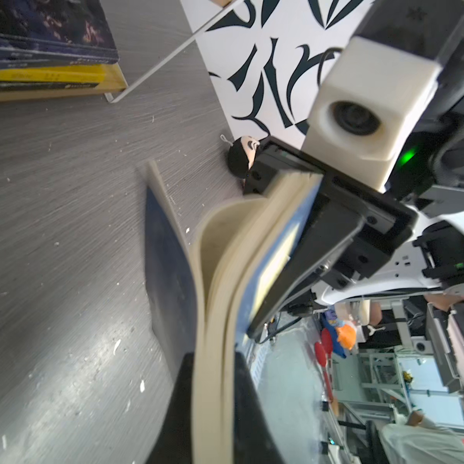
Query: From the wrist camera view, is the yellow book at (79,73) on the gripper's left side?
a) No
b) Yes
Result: b
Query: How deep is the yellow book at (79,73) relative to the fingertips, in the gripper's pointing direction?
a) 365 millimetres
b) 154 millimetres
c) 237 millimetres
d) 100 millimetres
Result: c
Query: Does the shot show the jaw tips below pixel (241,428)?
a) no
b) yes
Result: a
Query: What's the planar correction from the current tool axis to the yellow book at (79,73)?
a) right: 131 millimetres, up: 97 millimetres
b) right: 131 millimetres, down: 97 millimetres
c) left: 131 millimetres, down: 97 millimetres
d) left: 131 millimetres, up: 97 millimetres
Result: d
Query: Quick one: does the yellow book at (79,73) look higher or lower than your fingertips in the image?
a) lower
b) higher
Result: b
